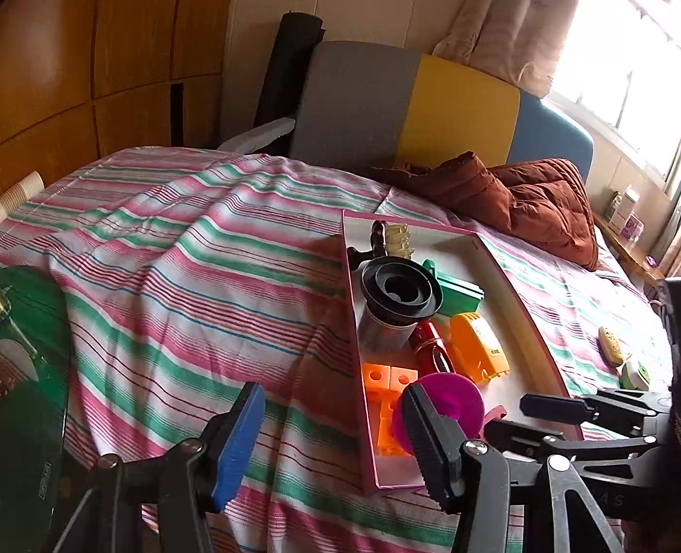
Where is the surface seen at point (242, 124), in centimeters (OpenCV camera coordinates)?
(-47.0, -76.1, 127.5)

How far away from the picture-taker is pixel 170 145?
38.94 inches

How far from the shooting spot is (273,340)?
23.3 cm

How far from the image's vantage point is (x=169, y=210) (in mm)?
367

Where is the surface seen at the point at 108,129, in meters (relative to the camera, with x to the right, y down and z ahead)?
(-0.716, -0.493, 0.641)

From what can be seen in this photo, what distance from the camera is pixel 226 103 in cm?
122.4

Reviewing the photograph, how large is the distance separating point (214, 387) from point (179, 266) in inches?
5.85

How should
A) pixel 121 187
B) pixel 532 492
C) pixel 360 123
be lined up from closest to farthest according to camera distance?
pixel 532 492
pixel 121 187
pixel 360 123

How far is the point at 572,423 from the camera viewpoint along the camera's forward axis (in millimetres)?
140

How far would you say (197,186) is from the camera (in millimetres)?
427

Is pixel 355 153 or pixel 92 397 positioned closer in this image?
pixel 92 397

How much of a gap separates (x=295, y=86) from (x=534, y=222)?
961 millimetres

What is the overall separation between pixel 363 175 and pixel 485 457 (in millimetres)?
585

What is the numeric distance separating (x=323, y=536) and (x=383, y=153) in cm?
104.3

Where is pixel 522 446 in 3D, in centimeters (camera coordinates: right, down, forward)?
(10.2, 9.0, 12.2)

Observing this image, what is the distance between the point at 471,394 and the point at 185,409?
187mm

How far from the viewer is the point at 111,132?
661mm

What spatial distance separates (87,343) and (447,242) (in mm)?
419

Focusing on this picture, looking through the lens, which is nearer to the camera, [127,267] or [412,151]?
[127,267]

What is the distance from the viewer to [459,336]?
0.241 metres

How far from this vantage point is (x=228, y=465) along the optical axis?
68mm

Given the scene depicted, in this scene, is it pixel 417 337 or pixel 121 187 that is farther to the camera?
pixel 121 187

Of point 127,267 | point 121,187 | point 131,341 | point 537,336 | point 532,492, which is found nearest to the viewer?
point 532,492
